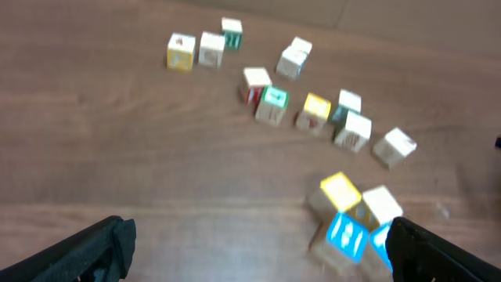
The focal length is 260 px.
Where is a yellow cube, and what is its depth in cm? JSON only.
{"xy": [182, 43], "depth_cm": 31.2}
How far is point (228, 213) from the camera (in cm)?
22.1
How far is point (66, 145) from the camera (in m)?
0.23
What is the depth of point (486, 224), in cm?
28.4
